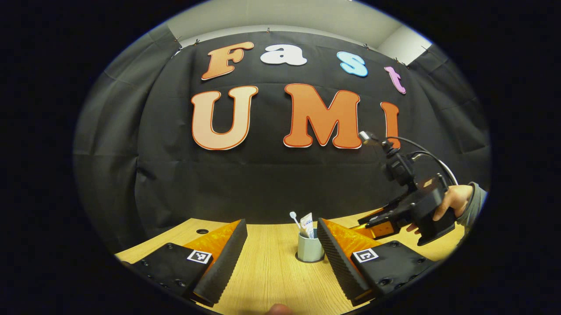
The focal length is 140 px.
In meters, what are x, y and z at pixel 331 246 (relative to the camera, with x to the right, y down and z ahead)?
(0.040, 0.076, 0.085)

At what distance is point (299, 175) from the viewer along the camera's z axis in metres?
0.577

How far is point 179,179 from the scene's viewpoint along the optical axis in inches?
21.58

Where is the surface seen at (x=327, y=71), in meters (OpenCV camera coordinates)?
(0.246, -0.520, 0.549)

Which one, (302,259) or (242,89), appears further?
(242,89)

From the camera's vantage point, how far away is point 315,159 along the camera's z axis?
57.2 cm

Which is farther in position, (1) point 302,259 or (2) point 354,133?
(2) point 354,133

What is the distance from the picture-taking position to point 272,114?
549 millimetres

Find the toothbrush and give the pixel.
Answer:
(292,215)

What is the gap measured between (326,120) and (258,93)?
32.7 centimetres

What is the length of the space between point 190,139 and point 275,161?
16.43 inches

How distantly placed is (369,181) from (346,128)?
332mm

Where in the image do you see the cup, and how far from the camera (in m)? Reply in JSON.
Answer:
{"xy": [310, 250], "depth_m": 0.310}

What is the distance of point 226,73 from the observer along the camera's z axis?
546 mm

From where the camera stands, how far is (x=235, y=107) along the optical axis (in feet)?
1.794

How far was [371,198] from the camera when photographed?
0.620 meters

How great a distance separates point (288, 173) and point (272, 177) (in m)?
0.067

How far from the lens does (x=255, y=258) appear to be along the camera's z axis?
0.349 metres
